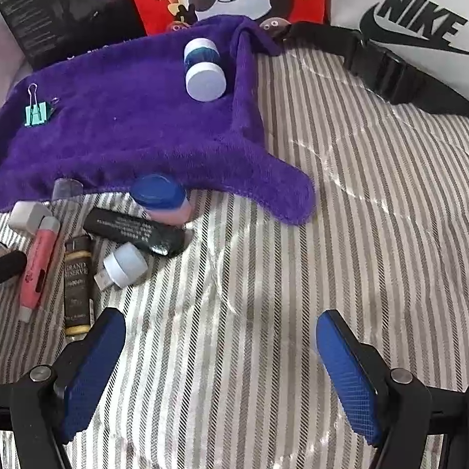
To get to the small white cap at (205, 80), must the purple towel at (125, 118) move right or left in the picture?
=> right
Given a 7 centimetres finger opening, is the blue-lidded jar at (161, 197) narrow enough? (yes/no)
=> yes
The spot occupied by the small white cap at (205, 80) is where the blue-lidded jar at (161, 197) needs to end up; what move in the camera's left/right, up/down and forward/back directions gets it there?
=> right by 2.2 centimetres, up by 11.2 centimetres, forward by 6.2 centimetres
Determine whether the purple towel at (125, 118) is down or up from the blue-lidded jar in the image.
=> up
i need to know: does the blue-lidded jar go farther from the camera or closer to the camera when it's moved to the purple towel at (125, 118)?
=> farther
